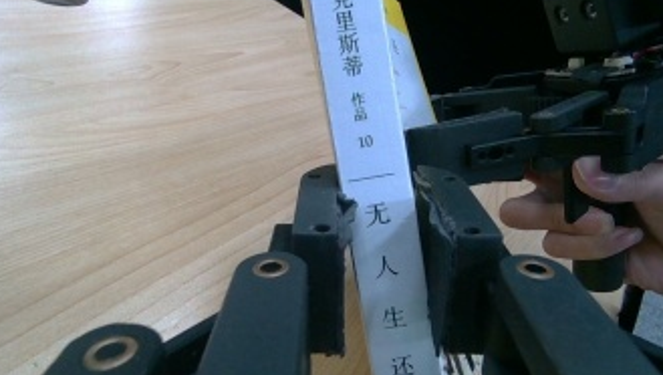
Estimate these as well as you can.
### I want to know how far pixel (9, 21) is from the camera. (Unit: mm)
Roughly 343 mm from the viewpoint.

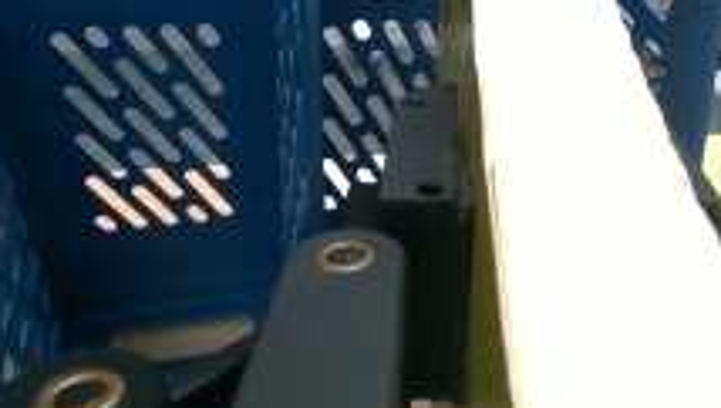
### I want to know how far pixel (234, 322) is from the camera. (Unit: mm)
Roughly 324 mm from the viewpoint.

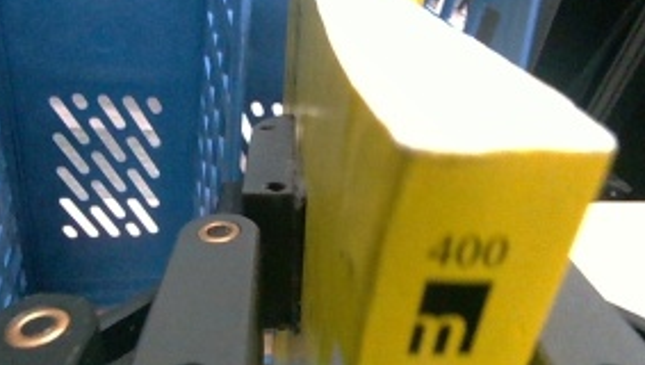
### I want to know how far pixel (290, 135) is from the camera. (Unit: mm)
Roughly 111 mm from the viewpoint.

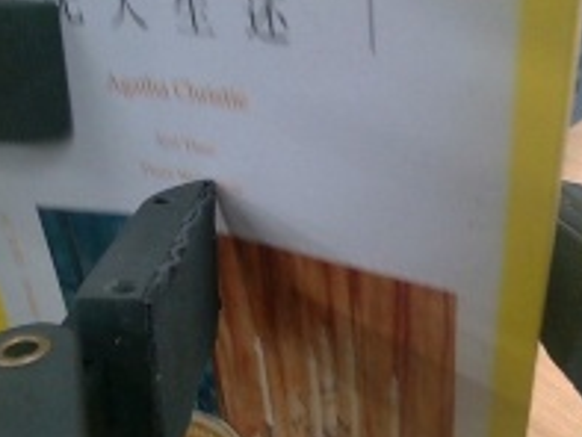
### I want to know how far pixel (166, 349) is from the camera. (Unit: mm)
Roughly 76 mm from the viewpoint.

